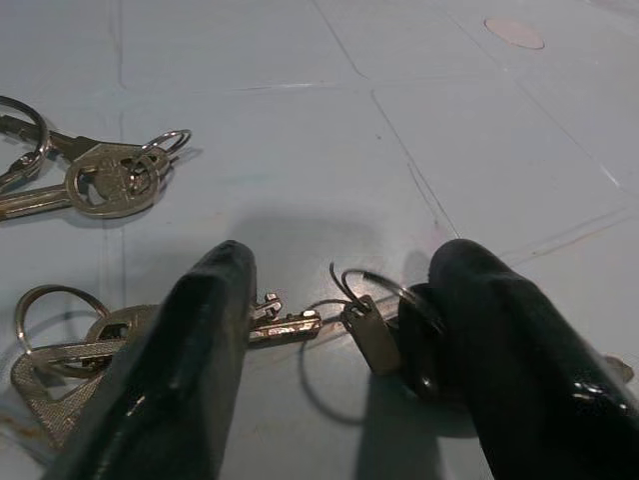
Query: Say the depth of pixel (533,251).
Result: 15.2 cm
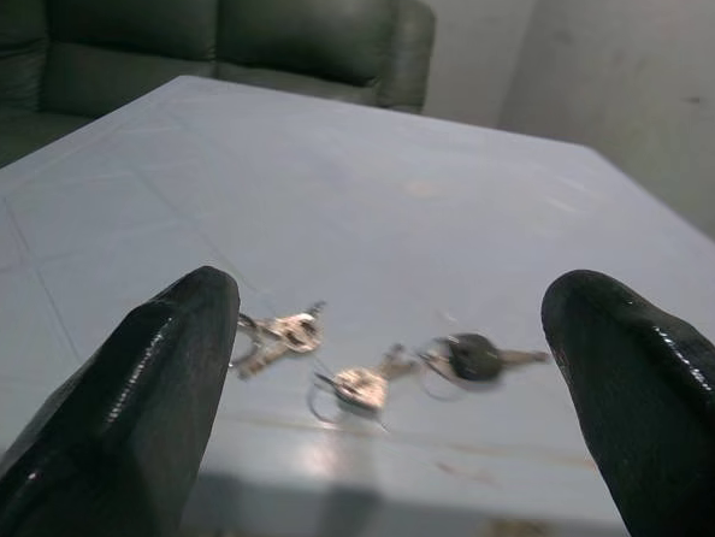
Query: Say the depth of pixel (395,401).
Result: 26.7 cm
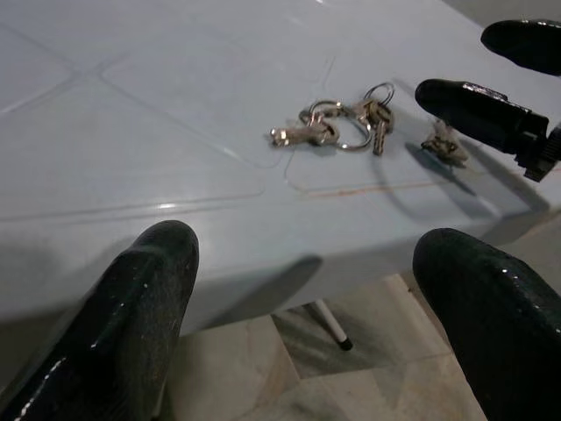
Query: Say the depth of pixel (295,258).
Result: 13.7 cm
